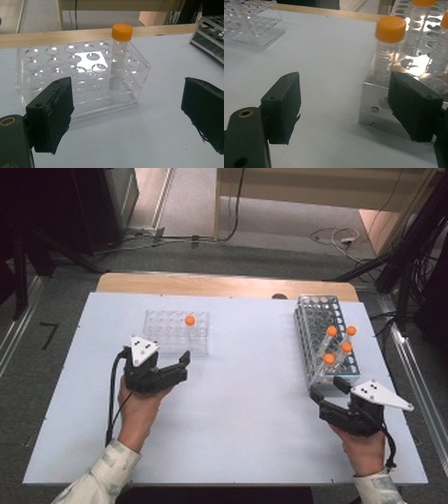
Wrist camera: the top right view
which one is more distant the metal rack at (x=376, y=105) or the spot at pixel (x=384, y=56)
The metal rack at (x=376, y=105)

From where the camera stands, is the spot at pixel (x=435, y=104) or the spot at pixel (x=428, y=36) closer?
The spot at pixel (x=435, y=104)

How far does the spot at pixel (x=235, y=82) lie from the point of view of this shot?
Approximately 25.8 cm

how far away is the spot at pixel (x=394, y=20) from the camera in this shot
Approximately 10.9 cm

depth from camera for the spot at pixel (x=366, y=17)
Approximately 45.9 cm

